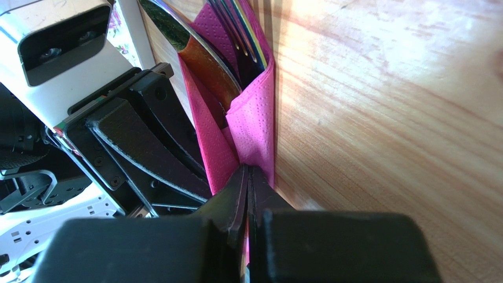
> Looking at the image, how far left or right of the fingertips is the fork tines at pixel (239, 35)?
From here, 0.3 cm to the left.
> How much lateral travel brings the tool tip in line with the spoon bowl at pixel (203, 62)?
Looks like 2.0 cm to the left.
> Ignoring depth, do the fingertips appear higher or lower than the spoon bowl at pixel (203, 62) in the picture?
The fingertips are lower in the picture.
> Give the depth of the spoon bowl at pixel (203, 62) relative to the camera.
Its depth is about 11.7 cm.
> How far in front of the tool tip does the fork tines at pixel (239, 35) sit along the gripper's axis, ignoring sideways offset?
Approximately 1.1 cm.
